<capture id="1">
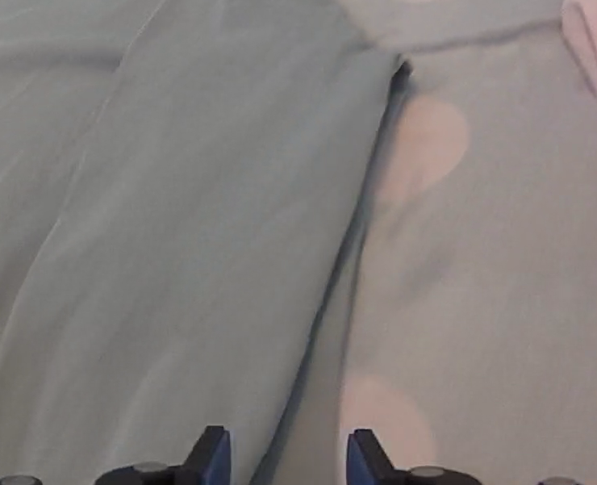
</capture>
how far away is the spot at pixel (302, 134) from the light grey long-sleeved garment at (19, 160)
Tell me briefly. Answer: Roughly 157 millimetres.
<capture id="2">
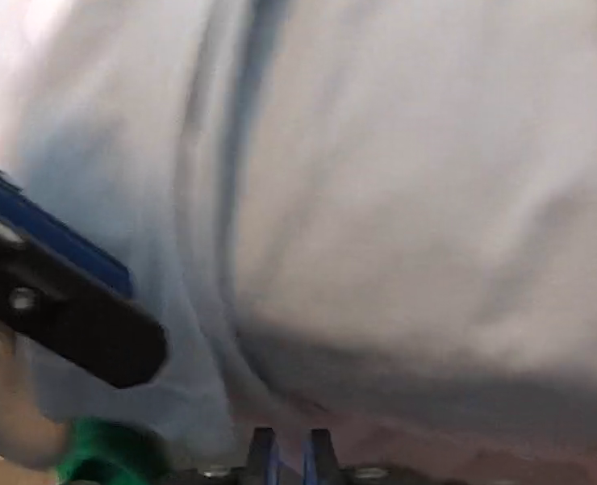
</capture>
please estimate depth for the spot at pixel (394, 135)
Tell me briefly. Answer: About 145 millimetres from the camera.
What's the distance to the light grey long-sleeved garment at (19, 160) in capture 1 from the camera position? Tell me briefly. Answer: Estimated at 307 millimetres.
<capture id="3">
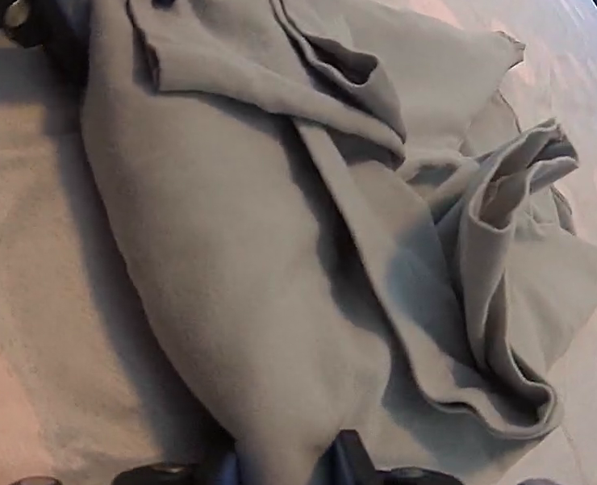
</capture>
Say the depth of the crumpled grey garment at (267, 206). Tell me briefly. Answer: The depth is 150 millimetres.
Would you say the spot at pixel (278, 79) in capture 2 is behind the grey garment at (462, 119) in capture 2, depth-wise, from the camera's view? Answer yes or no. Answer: yes
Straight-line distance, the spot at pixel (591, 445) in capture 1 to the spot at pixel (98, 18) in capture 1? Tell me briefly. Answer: Around 372 millimetres.
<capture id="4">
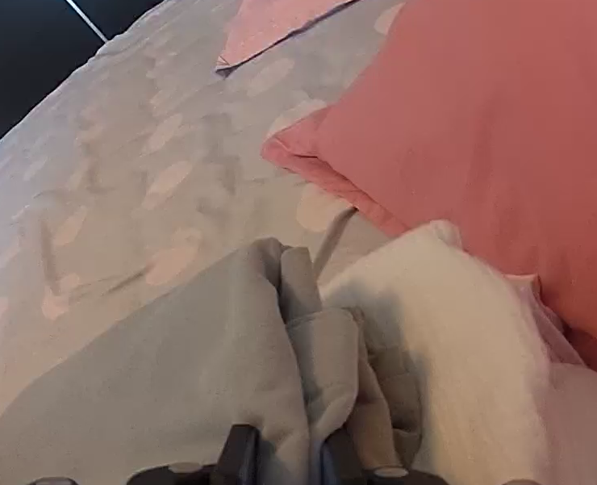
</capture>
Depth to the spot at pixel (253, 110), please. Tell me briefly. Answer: Roughly 692 millimetres from the viewpoint.
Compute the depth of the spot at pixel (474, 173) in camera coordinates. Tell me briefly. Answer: Close to 308 millimetres.
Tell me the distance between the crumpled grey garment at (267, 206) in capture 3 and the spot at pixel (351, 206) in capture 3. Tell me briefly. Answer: Roughly 26 millimetres in a straight line.
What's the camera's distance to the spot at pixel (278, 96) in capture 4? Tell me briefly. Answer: The spot at pixel (278, 96) in capture 4 sits about 675 millimetres away.
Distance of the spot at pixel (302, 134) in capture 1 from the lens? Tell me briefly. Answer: Approximately 285 millimetres.
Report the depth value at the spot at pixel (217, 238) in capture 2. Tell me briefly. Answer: That's 162 millimetres.
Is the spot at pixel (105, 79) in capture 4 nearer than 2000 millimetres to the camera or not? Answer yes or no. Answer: yes
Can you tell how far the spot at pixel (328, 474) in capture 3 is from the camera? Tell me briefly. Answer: It's roughly 122 millimetres from the lens.
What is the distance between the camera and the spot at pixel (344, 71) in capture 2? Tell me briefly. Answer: Around 157 millimetres.
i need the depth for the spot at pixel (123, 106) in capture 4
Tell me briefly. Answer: I'd say 1016 millimetres.
